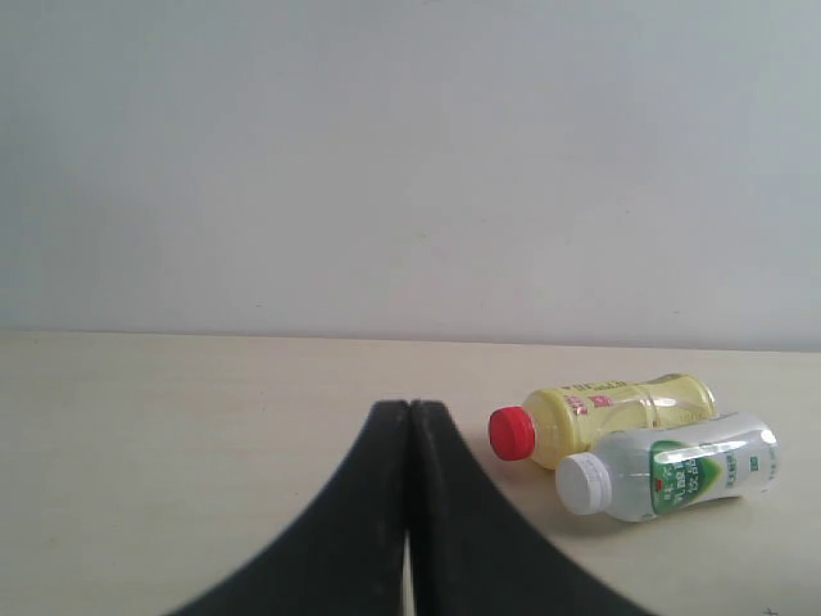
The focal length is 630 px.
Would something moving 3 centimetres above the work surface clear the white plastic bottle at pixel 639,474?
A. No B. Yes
A.

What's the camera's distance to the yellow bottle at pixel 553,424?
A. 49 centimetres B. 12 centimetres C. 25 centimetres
A.

